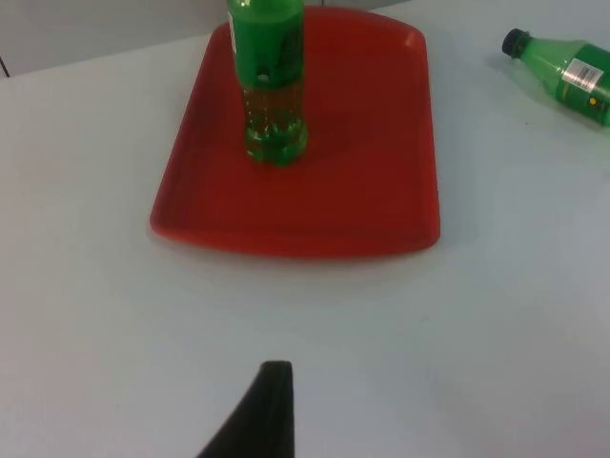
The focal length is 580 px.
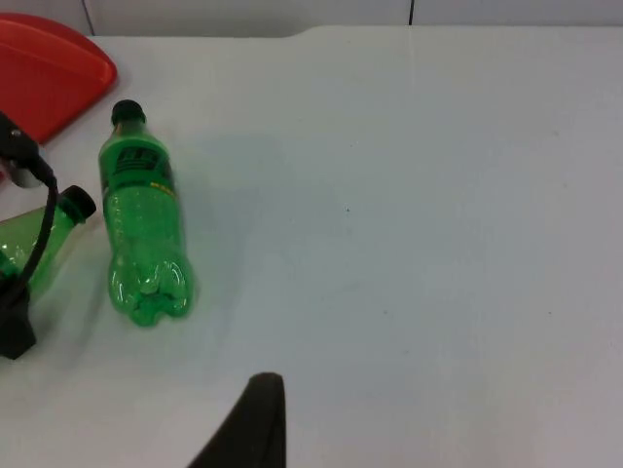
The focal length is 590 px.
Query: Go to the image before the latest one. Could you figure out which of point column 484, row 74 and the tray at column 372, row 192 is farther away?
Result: point column 484, row 74
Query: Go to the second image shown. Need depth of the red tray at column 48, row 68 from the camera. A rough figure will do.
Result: ~26 inches
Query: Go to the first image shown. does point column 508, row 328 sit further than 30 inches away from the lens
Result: no
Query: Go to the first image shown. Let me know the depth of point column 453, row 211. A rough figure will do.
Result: ~21 inches
